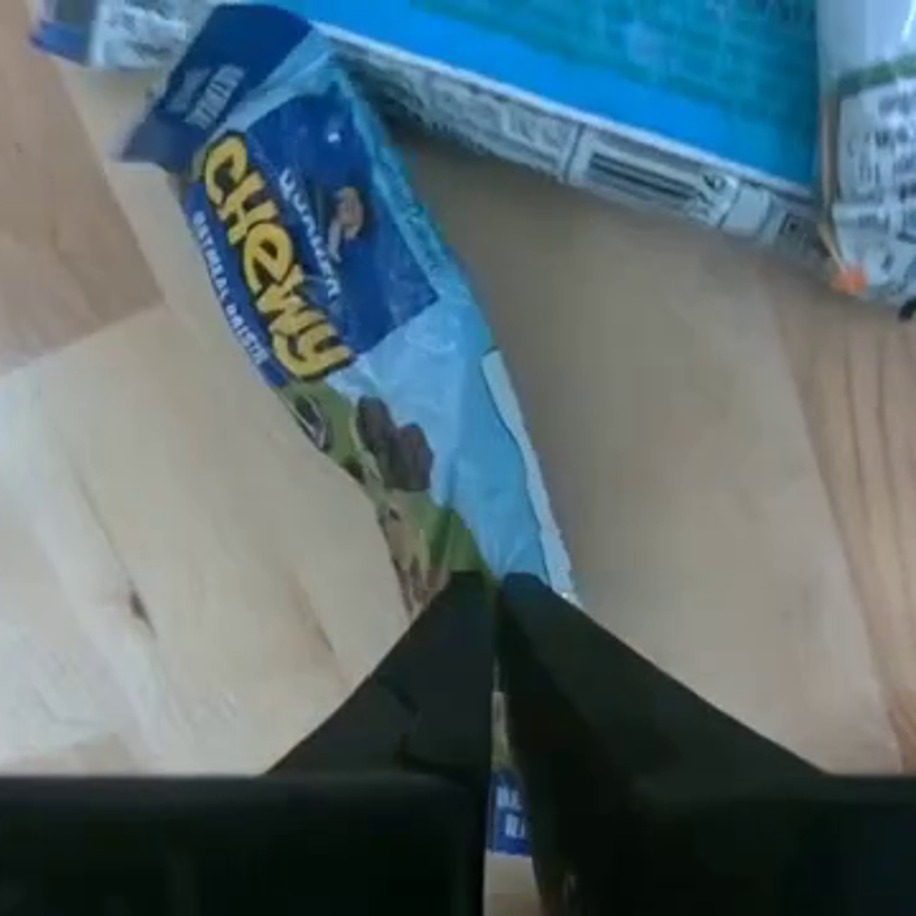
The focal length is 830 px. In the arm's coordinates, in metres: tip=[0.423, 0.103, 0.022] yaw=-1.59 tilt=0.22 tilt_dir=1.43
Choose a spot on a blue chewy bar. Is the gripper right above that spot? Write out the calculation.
Blue chewy bar: at (334, 332)
Going straight down, the gripper lands at: (514, 519)
Offset right in the picture ≈ -0.020 m
Offset up in the picture ≈ 0.036 m
Picture right, in the arm's axes = (cos(yaw), sin(yaw)) = (cos(-1.59), sin(-1.59)) = (-0.019, -1.000)
Picture up, in the arm's axes = (-sin(yaw), cos(yaw)) = (1.000, -0.019)
Move = offset right · picture right + offset up · picture up = -0.020 · (-0.019, -1.000) + 0.036 · (1.000, -0.019) = (0.036, 0.019) m
Goal = tip + move = (0.423, 0.103) + (0.036, 0.019) = (0.459, 0.122) m
Length of the move = √(0.036² + 0.019²) = 0.041 m
Lined up (within 0.02 m)? 0.041 ≥ 0.02, so no
